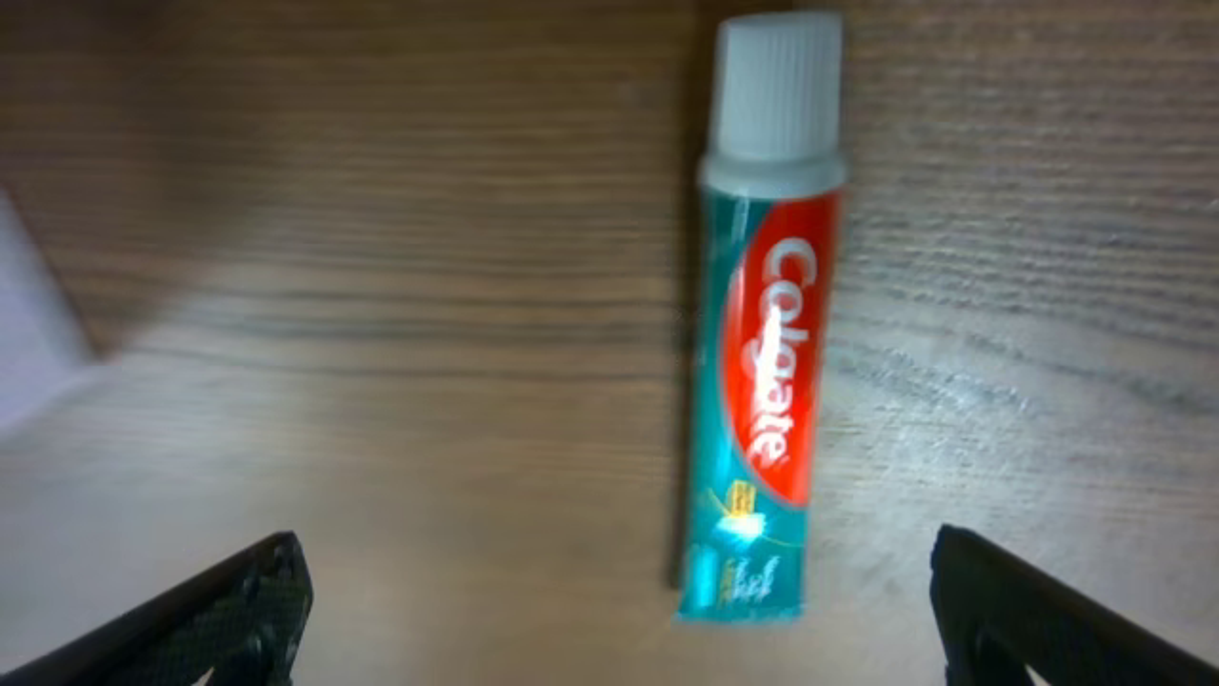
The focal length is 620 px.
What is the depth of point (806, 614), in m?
0.170
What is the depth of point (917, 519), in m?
0.148
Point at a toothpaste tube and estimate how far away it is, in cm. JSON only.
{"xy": [772, 162], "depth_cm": 9.2}
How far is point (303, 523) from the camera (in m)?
0.178
